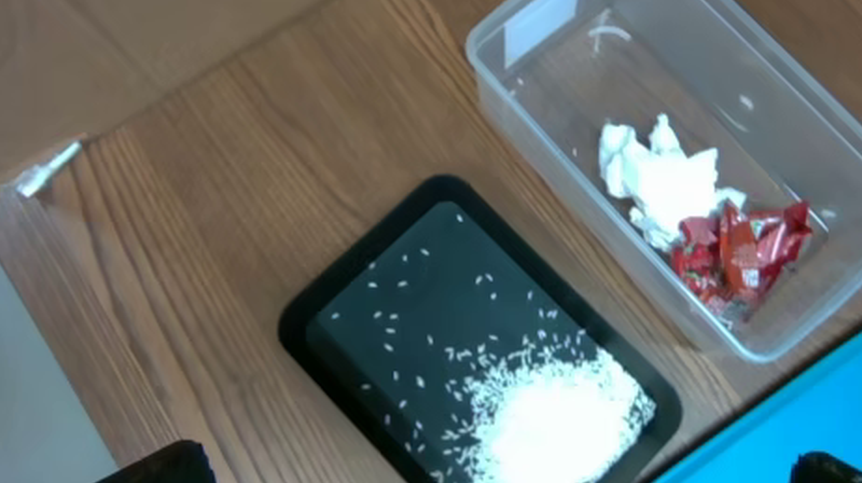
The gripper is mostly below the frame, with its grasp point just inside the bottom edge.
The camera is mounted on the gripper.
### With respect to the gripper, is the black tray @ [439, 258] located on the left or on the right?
Left.

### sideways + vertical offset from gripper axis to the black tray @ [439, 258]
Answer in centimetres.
Left: 5.3 centimeters / down: 14.7 centimeters.

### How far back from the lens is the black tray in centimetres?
50.4 centimeters.

